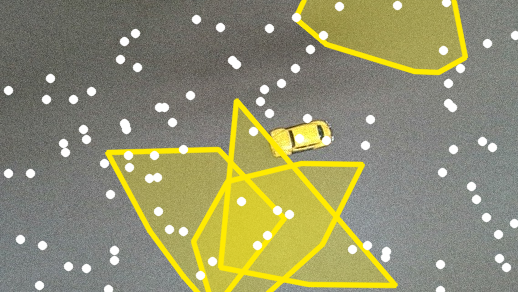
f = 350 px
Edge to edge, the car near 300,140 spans 44 mm.
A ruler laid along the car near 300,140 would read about 109 mm.
